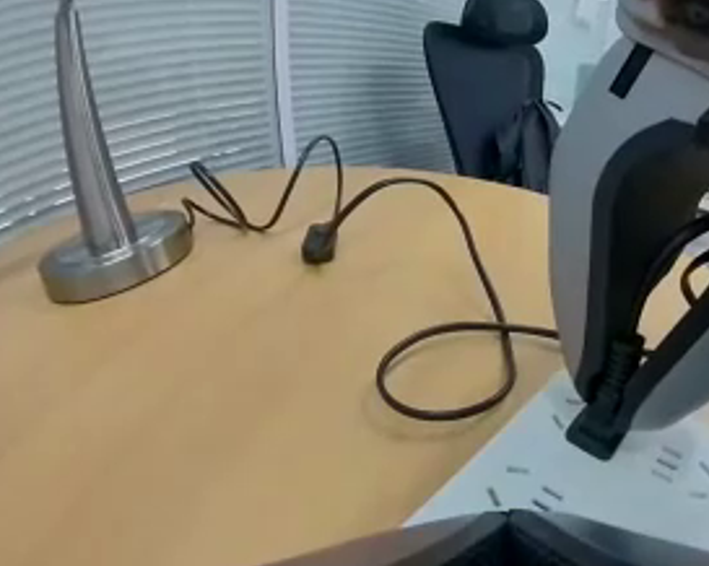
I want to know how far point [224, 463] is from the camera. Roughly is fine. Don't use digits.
Seventeen centimetres.
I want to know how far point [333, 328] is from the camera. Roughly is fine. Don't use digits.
Twenty-six centimetres.
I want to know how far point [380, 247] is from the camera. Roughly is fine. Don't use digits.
Thirty-seven centimetres.
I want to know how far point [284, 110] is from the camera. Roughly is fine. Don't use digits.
Eighty-six centimetres.
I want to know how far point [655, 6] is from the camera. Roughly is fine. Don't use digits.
Seven centimetres.
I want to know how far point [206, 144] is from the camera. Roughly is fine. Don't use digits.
Seventy-nine centimetres.
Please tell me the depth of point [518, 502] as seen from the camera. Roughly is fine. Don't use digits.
Ten centimetres.
